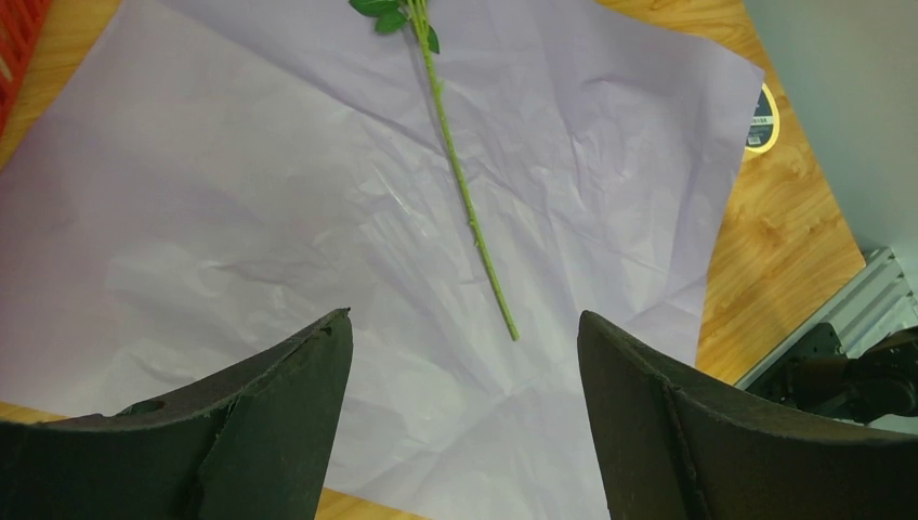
Q1. What is the distance that the fingertips are from the wrapping paper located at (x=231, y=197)? Tell me briefly.
A1. About 25.4 centimetres straight-line.

